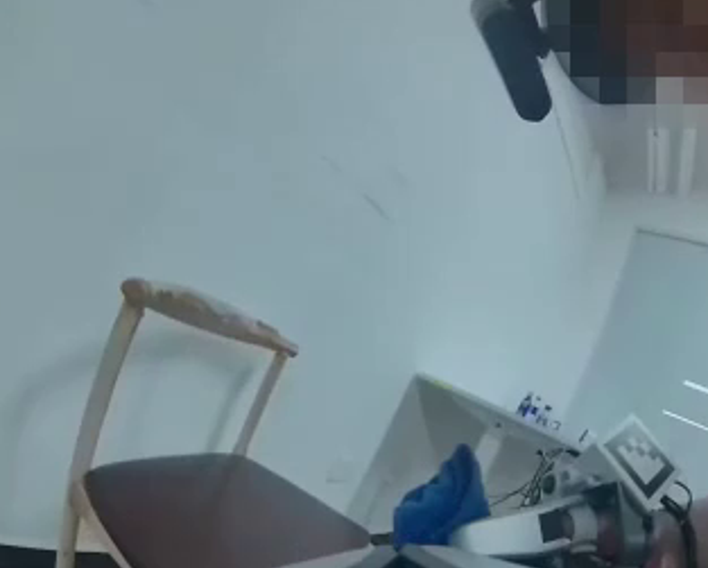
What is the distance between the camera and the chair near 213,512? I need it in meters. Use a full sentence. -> The range from the camera to the chair near 213,512 is 0.403 meters.
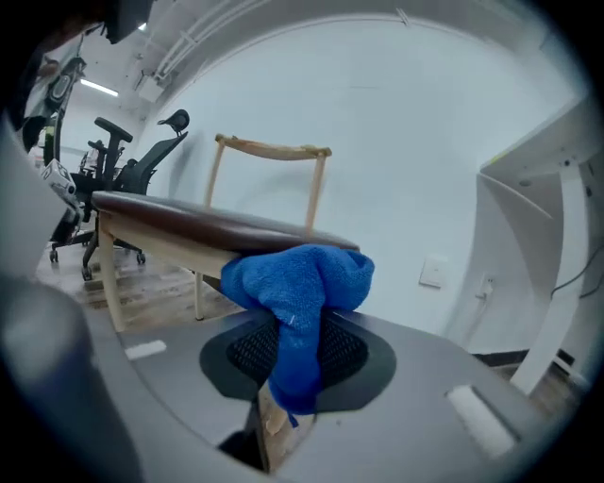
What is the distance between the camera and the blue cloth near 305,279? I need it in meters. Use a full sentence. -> The range from the camera to the blue cloth near 305,279 is 0.082 meters.
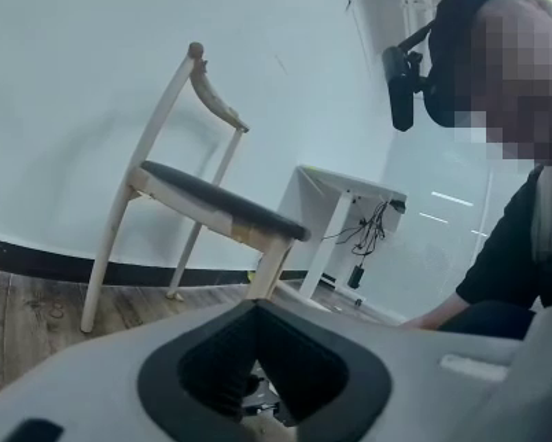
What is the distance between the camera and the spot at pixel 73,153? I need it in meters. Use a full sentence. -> The range from the camera to the spot at pixel 73,153 is 0.354 meters.
